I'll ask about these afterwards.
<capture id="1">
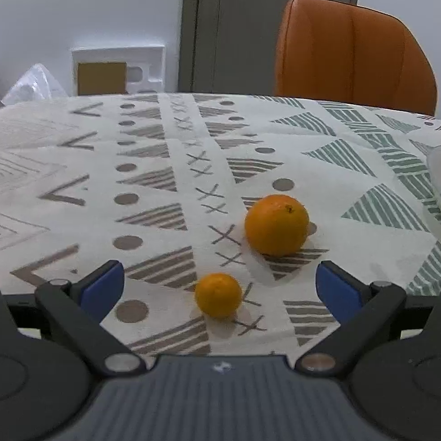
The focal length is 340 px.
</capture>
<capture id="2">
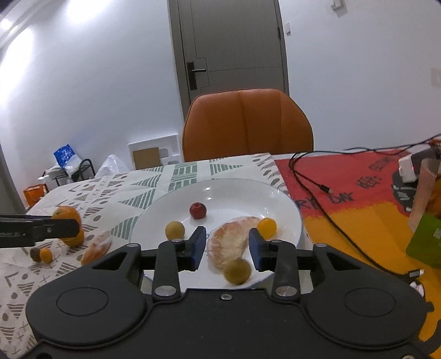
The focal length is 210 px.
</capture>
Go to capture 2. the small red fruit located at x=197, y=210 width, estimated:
25 millimetres.
